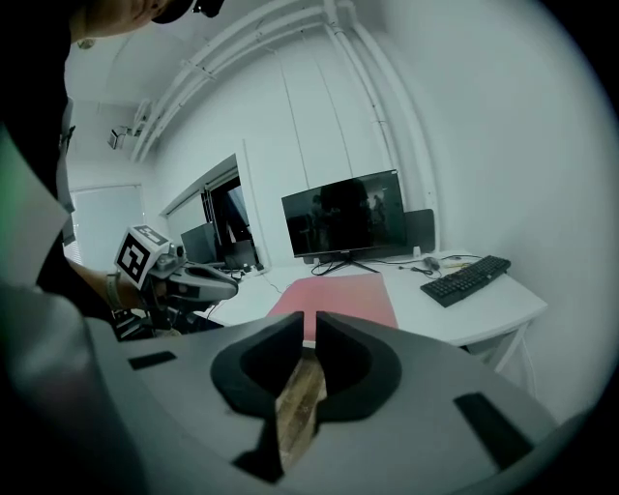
Question: From the viewpoint of this shot, is the surface at (237, 269) under 2000 mm away?
Answer: Yes.

Question: depth from camera for the mat
(in millimeters)
Not visible? Then just say none.
Answer: 556

Question: How far does the surface at (397, 238) sit from the surface at (221, 279) (millimeters)?
Answer: 718

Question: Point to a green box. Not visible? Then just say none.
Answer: none

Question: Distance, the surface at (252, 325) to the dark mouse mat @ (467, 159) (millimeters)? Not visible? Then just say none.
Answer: none

